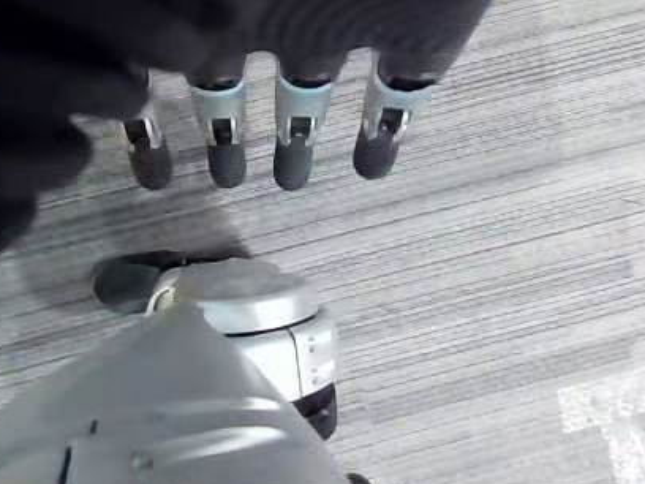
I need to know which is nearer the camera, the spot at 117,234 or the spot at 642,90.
the spot at 117,234
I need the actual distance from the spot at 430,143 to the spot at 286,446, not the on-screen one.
48.6cm
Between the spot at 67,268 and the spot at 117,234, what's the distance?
6.5cm
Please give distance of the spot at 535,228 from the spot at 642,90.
20.3cm
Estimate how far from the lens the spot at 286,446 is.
16.9cm
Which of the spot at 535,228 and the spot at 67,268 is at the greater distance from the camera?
the spot at 535,228
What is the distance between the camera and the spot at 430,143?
60.0cm
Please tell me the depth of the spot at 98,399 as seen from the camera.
17.9cm
